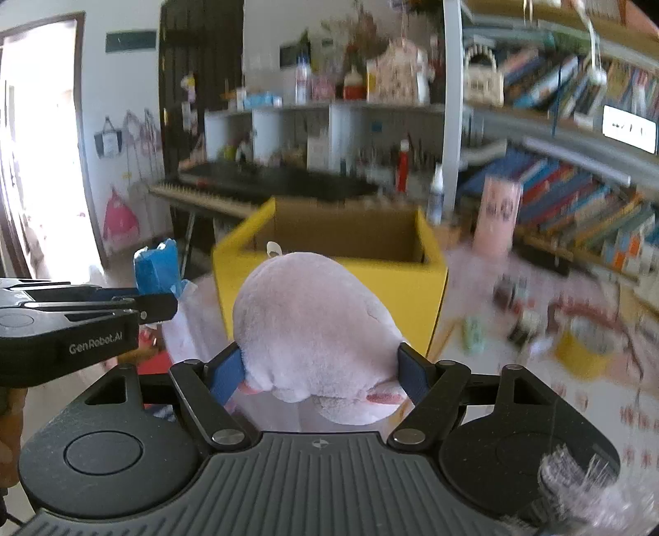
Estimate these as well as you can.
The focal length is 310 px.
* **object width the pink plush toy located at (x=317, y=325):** 0.07 metres.
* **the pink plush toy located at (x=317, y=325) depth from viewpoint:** 0.12 metres.
